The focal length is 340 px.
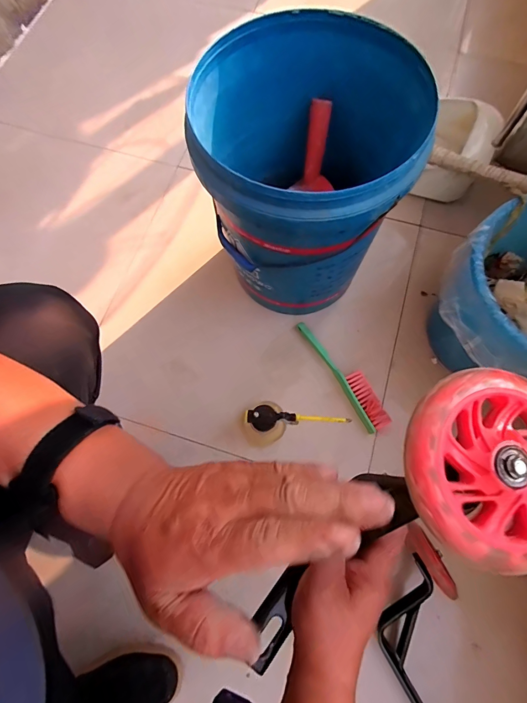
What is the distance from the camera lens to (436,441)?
7.46 inches

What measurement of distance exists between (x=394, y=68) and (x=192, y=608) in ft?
2.066

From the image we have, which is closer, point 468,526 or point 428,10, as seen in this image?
point 468,526

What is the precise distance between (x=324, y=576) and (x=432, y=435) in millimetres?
142

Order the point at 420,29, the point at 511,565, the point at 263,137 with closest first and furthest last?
the point at 511,565, the point at 263,137, the point at 420,29

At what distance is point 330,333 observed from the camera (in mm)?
716

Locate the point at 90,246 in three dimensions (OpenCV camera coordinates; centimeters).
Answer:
(-41.9, -25.5, 83.7)

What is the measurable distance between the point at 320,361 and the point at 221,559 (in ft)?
1.758

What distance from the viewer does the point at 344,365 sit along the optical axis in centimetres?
70.1

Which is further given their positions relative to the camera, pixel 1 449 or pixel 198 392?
pixel 198 392

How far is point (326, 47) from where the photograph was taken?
0.471 meters

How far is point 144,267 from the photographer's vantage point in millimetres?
766

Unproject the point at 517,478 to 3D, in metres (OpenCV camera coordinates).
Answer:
(0.139, 0.069, 0.185)

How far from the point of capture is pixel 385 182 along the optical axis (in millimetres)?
375

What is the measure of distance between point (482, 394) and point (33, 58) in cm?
134.8

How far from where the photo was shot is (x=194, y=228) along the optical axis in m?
0.783

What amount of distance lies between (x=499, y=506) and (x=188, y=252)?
2.374ft

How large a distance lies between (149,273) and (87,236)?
21.1 centimetres

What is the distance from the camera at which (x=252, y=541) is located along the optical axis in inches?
6.97

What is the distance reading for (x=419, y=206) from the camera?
2.585 feet

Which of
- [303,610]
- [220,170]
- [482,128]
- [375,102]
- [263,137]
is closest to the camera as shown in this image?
[303,610]

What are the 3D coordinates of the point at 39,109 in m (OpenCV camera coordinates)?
(-0.594, -0.645, 0.913)

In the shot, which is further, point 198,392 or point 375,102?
point 198,392
